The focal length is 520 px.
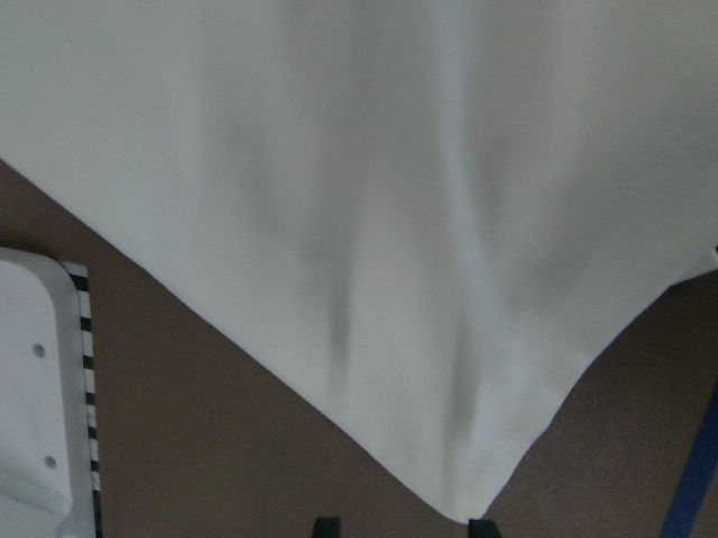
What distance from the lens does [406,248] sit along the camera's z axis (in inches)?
7.89

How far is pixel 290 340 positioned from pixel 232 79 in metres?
0.108

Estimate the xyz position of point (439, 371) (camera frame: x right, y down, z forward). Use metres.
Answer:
(0.031, 0.042, 0.207)

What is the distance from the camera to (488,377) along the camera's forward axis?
0.201m

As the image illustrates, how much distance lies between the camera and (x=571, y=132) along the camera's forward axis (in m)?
0.178

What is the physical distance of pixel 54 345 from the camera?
24.3 centimetres

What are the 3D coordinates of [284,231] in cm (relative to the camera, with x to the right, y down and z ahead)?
(-3.1, -1.5, 20.9)

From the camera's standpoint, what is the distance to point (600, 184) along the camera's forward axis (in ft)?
0.590

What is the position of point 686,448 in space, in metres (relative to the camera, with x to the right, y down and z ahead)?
(0.119, 0.067, 0.189)

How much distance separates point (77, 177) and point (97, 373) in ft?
0.314

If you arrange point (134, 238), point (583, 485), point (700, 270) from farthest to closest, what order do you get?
point (134, 238) → point (583, 485) → point (700, 270)

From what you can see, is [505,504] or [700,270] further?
[505,504]

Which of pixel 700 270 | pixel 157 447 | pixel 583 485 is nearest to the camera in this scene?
pixel 700 270

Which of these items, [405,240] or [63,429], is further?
[63,429]

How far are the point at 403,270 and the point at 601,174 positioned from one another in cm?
7.8

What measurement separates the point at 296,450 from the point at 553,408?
11.2cm

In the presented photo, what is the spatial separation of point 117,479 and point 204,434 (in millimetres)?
64

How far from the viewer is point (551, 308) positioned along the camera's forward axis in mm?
194

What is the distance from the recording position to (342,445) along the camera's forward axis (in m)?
0.228

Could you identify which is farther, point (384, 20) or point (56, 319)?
point (56, 319)

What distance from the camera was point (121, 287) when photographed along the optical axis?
0.238 m

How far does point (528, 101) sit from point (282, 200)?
98 millimetres

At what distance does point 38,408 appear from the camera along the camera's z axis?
0.260 metres
